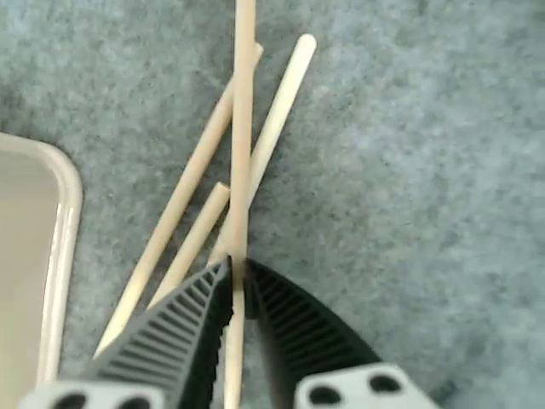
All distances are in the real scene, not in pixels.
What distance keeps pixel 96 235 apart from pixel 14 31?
0.08 metres

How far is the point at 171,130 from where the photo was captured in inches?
5.58

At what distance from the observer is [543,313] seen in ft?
0.43

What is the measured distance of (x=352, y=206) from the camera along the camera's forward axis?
0.14m

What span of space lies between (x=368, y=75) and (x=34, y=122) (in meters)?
0.12

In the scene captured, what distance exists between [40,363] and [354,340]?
140 mm

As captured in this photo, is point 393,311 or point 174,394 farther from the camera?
point 393,311

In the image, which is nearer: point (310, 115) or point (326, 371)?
point (326, 371)

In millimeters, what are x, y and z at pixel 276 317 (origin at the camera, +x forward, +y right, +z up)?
(100, 3, -29)

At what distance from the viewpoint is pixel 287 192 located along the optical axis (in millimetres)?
137

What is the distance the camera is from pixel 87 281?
0.16 metres

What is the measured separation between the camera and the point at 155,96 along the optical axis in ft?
0.46

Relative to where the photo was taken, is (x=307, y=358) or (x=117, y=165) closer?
(x=307, y=358)

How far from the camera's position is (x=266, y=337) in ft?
0.32

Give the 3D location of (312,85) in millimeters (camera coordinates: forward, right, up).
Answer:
(128, 16, 39)

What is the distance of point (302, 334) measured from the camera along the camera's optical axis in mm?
94

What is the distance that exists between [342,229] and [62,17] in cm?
12.5
